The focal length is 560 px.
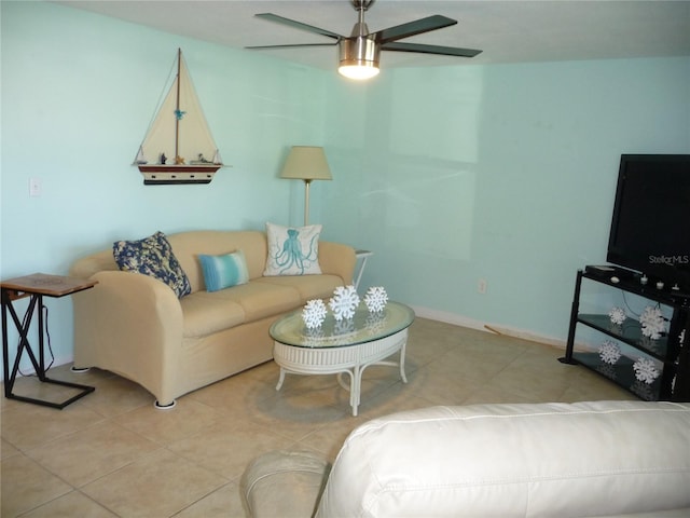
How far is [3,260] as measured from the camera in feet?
10.6

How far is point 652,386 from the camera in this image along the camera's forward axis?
140 inches

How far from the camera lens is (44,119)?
334 cm

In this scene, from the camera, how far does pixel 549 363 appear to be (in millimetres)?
4086

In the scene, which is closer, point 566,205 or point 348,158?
point 566,205

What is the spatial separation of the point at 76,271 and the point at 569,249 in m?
3.50

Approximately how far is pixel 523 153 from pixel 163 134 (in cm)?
276

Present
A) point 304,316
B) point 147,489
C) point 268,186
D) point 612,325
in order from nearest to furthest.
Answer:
point 147,489
point 304,316
point 612,325
point 268,186

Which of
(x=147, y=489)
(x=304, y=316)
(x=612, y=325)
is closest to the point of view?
(x=147, y=489)

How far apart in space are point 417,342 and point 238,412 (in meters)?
1.76

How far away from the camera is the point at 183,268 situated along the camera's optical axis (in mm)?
3850

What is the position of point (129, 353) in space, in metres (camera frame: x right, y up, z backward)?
(-1.23, -0.54, -3.20)

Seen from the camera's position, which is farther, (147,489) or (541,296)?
(541,296)

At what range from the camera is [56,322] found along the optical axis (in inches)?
141

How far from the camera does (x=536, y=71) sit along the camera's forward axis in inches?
170

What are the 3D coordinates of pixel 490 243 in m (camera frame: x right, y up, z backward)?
(1.22, 0.13, -4.69)

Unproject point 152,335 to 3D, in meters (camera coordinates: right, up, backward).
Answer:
(-1.05, -0.42, -3.06)

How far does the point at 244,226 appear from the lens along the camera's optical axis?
4.90 m

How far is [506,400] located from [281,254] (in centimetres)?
199

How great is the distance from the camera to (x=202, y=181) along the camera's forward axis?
439 cm

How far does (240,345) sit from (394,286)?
81.2 inches

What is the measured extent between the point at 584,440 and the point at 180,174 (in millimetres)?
3761

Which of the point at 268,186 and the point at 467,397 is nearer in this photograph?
the point at 467,397
